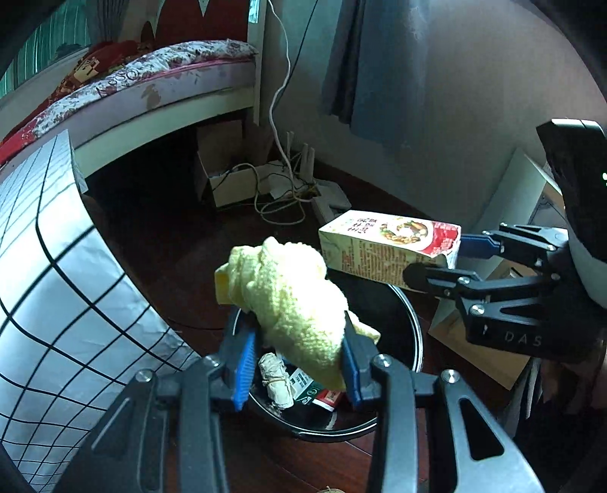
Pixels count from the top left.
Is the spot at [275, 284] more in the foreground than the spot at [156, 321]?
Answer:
yep
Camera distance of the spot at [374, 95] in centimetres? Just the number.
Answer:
40.8
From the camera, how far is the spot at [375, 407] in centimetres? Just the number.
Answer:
6.2
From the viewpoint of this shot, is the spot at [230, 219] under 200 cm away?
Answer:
yep
